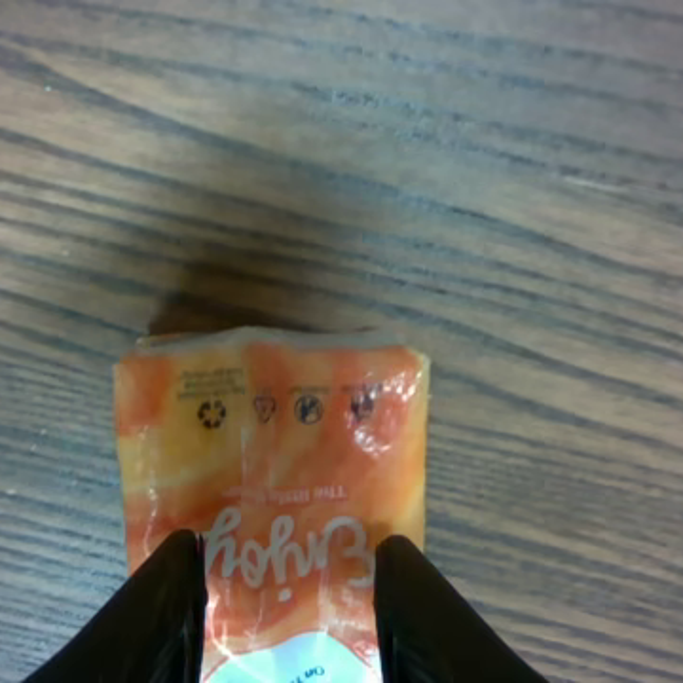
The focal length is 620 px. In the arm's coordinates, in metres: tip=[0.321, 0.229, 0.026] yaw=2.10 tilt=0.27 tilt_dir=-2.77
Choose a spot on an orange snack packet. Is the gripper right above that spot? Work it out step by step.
Orange snack packet: pixel (270, 418)
Going straight down, the gripper lands at: (293, 551)
Error right in the picture ≈ -0.004 m
Error up in the picture ≈ 0.021 m
Picture right, in the arm's axes = (cos(yaw), sin(yaw)) = (cos(2.10), sin(2.10)) = (-0.505, 0.863)
Picture up, in the arm's axes = (-sin(yaw), cos(yaw)) = (-0.863, -0.505)
Move = error right · picture right + error up · picture up = -0.004 · (-0.505, 0.863) + 0.021 · (-0.863, -0.505) = (-0.016, -0.014) m
Target = tip + move = (0.321, 0.229) + (-0.016, -0.014) = (0.305, 0.215) m
Distance to move = √((-0.016)² + (-0.014)²) = 0.021 m
Lined up (within 0.02 m)? 0.021 ≥ 0.02, so no
